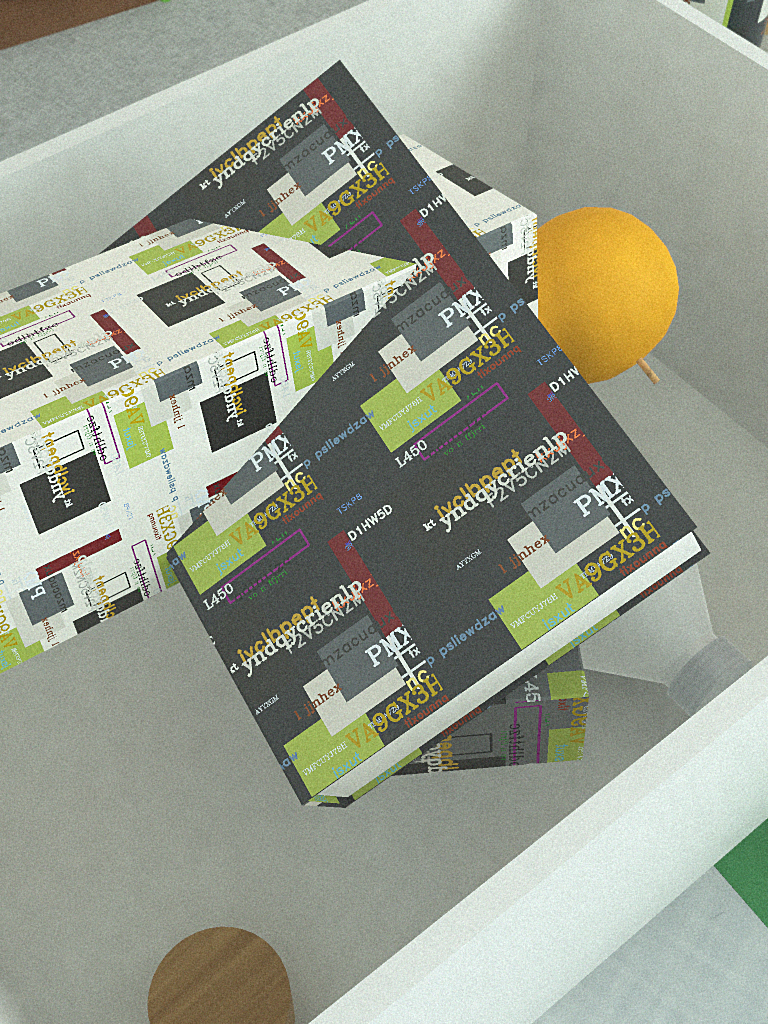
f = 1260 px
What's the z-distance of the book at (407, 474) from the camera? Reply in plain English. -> The photo places the book at (407, 474) at a depth of 0.350 metres.
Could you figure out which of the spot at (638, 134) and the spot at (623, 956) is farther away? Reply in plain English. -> When the spot at (638, 134) and the spot at (623, 956) are compared by camera distance, the farther is the spot at (638, 134).
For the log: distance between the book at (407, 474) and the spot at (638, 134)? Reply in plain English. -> In the real scene, the book at (407, 474) and the spot at (638, 134) are separated by 0.261 metres, point to point.
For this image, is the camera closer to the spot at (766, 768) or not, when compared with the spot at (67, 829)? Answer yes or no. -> yes
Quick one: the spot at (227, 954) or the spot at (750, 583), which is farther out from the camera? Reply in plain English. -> Comparing the spot at (227, 954) and the spot at (750, 583), the more distant object is the spot at (750, 583).
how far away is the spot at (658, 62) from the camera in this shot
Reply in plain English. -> The spot at (658, 62) is at a depth of 0.507 metres.
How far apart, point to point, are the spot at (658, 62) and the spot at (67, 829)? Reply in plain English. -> A straight line from the spot at (658, 62) to the spot at (67, 829) would be 0.377 metres long.
